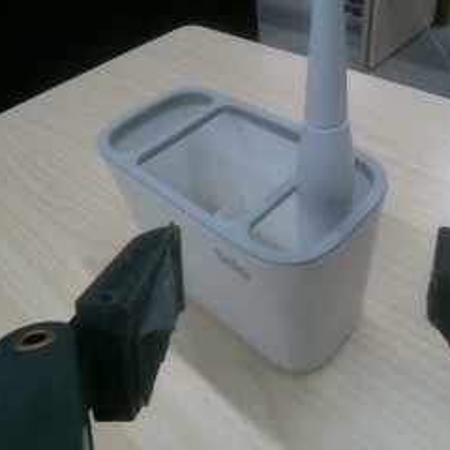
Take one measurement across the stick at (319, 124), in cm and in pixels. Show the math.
Real size ≈ 1.6 cm
Edges: (302, 124), (347, 124)
Size in the image = 347 − 302 = 45 px
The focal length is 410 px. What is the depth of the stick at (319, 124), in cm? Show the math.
Depth = focal length × real size / size in the image = 410 × 1.6 / 45 = 14.6 cm
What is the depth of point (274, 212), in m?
0.18
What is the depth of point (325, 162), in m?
0.15
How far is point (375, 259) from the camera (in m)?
0.29
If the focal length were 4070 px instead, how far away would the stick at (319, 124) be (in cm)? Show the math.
Depth = focal length × real size / size in the image = 4070 × 1.6 / 45 = 144.7 cm
